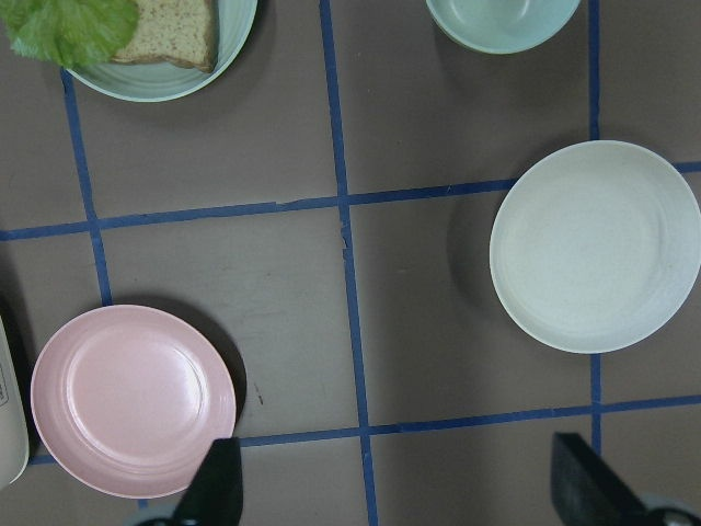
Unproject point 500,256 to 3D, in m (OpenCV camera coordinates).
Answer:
(0.139, -0.005, 0.486)

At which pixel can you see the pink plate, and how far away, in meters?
(133, 399), 0.526 meters

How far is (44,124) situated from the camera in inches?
18.78

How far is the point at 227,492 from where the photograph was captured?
13.2cm

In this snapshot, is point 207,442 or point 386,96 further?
point 207,442

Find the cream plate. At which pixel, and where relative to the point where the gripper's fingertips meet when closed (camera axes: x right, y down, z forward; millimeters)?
(596, 248), offset (223, -72, 332)

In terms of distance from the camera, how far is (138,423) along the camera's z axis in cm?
53.2

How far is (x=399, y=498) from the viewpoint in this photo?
54.7 centimetres

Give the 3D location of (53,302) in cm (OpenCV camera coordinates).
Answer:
(-30.4, 4.1, 50.9)

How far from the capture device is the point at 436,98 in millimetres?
475

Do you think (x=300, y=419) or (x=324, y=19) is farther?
(x=300, y=419)

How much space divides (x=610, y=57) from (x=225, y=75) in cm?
35.8

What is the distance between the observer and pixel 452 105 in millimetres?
476

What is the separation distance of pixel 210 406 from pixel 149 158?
0.842 ft

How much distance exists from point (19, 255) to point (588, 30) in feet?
1.923

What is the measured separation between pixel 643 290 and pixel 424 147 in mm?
257

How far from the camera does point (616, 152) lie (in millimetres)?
461

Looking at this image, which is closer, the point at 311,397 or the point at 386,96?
the point at 386,96

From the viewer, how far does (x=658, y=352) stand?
0.519m
